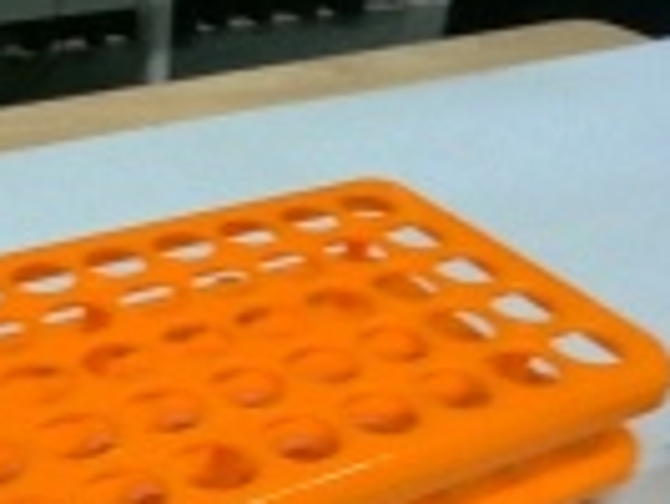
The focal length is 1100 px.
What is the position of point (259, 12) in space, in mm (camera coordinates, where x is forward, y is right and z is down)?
(2671, -190, -566)

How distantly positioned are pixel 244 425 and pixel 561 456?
88 mm

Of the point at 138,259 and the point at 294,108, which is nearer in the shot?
the point at 138,259

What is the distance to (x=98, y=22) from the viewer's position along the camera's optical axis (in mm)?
2400

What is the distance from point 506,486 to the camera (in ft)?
0.93

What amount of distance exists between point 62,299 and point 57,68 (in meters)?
2.11

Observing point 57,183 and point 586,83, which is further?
point 586,83

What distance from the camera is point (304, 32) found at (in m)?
2.71

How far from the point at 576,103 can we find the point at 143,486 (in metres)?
0.43

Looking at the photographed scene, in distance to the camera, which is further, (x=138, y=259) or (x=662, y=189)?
(x=662, y=189)

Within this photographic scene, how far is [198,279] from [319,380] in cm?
5.4

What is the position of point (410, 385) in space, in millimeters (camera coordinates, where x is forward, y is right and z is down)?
(276, 17, 33)

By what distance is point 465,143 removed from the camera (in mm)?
549

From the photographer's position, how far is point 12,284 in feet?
0.95

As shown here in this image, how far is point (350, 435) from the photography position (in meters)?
0.25

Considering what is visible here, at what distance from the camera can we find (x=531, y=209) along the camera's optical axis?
49.2 centimetres

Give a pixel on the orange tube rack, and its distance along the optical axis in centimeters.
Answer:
(128, 430), 24.6 centimeters

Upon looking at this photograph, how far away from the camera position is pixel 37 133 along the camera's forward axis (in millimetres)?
549
